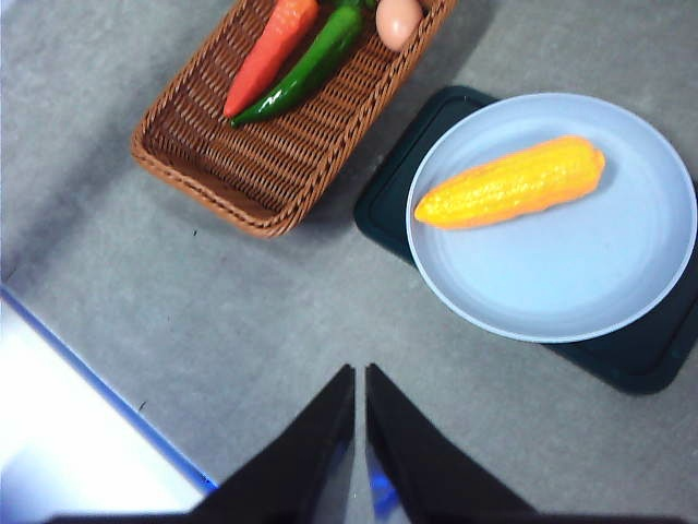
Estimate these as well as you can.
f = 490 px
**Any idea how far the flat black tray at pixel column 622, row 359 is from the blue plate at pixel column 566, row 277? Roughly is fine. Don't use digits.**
Seven centimetres

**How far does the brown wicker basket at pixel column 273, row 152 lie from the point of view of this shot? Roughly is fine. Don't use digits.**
Forty-six centimetres

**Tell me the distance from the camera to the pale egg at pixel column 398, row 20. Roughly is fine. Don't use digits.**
Forty-three centimetres

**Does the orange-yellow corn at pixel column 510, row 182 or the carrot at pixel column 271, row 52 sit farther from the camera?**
The carrot

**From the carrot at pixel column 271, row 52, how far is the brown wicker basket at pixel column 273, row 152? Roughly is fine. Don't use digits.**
Ten centimetres

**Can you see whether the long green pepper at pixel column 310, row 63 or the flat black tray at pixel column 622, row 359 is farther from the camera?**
The long green pepper

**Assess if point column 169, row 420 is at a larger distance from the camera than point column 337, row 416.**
Yes

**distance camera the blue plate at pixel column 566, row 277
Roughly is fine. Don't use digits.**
Thirty-six centimetres

